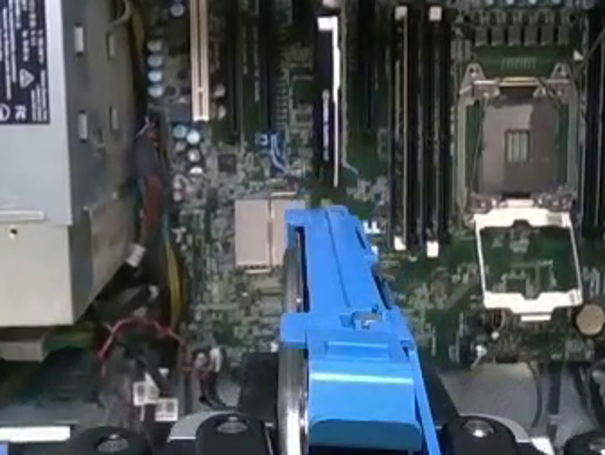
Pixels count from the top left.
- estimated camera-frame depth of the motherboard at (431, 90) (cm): 42.8
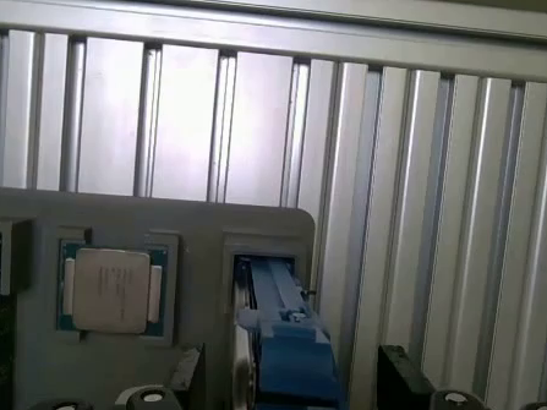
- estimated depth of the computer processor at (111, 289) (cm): 23.5
